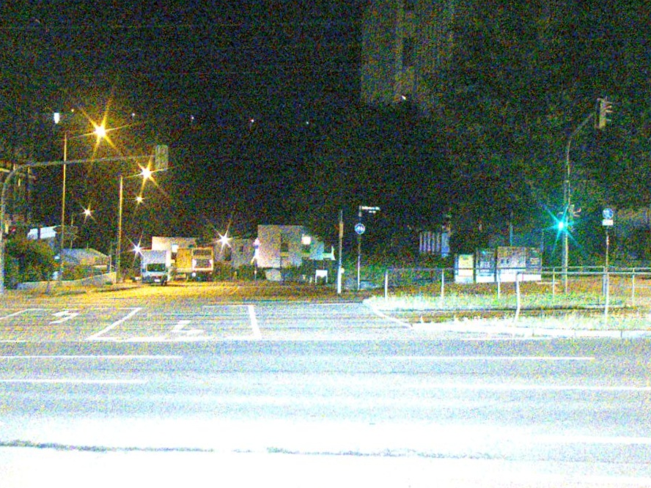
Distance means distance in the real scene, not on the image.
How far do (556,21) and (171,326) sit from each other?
39.4 metres

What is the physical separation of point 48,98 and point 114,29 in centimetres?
5349

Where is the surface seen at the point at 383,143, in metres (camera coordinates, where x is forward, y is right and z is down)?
(55.89, 2.77, -4.53)

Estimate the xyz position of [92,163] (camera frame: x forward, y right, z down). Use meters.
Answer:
(49.30, -9.70, -3.18)

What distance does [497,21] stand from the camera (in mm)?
52381

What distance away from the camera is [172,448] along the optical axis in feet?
31.1

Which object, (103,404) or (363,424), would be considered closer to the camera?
(363,424)

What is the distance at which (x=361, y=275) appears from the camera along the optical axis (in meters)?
58.0

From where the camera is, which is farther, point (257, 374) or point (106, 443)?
point (257, 374)

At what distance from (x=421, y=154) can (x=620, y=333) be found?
36363 mm

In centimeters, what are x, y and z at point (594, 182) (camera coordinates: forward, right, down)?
(5927, 1349, -297)

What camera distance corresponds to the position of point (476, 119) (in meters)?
49.4

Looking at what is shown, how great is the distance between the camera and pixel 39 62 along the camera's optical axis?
79.3 metres

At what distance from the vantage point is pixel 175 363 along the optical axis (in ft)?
53.5

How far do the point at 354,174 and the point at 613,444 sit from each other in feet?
152

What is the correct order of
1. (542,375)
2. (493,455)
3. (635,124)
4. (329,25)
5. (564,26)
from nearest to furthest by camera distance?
(493,455), (542,375), (329,25), (635,124), (564,26)

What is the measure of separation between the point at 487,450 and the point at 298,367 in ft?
20.9

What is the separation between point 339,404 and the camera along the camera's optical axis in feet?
40.1

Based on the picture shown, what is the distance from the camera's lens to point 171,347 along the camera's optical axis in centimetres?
1881

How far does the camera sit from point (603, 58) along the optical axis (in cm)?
5079

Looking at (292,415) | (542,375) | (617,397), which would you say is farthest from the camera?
(542,375)

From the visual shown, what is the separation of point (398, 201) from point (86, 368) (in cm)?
3992

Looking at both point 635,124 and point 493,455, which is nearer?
point 493,455
